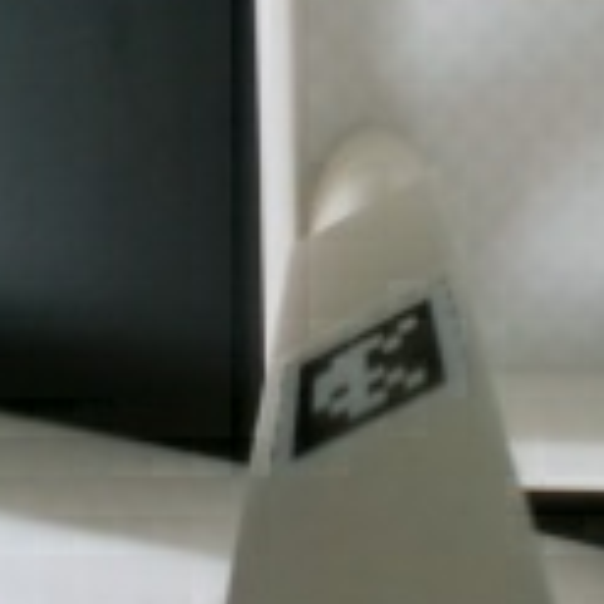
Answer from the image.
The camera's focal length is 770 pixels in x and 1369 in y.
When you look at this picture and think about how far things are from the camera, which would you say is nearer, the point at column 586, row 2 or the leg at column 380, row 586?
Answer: the leg at column 380, row 586
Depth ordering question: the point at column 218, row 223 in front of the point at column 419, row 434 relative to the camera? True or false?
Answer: false
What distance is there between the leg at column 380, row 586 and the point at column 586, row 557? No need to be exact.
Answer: approximately 15 centimetres
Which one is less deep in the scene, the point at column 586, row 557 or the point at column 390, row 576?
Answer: the point at column 390, row 576
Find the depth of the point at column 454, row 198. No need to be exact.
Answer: approximately 19 centimetres
